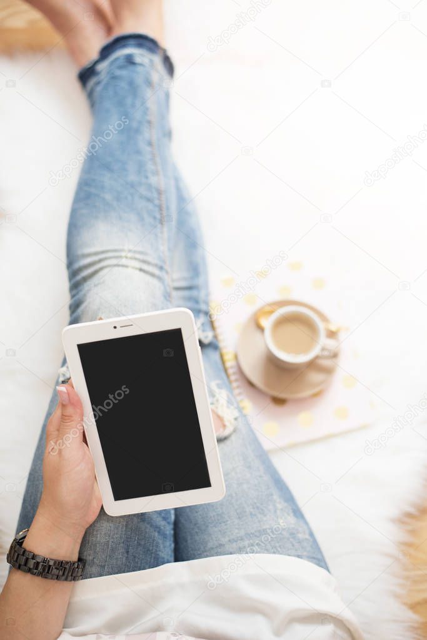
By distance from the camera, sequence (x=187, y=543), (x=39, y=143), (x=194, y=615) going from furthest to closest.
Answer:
(x=39, y=143), (x=187, y=543), (x=194, y=615)

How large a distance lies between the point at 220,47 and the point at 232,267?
1.70 feet

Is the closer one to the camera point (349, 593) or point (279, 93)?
point (349, 593)

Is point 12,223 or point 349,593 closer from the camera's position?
point 349,593

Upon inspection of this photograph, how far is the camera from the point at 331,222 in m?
0.96

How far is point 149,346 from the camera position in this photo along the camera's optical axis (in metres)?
0.58

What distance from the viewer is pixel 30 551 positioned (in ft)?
1.86

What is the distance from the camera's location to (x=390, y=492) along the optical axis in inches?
31.4

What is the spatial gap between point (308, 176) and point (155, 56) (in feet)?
1.23

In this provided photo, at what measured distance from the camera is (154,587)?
1.88 feet

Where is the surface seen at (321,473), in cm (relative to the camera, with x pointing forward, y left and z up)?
(82, -18, -26)

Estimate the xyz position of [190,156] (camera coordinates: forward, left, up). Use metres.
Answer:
(1.02, 0.05, 0.35)

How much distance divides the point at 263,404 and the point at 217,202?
1.38 ft

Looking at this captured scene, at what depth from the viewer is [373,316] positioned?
35.3 inches

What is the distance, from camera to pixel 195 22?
109 cm

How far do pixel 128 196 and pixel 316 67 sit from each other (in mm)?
566

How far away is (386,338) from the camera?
882 millimetres

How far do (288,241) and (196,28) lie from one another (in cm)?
55

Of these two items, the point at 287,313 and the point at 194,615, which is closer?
the point at 194,615

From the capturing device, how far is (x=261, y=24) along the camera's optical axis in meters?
1.08

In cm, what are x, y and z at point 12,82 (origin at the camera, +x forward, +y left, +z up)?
(105, 44, 52)

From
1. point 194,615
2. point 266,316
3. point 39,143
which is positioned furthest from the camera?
point 39,143

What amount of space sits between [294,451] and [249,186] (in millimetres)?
533
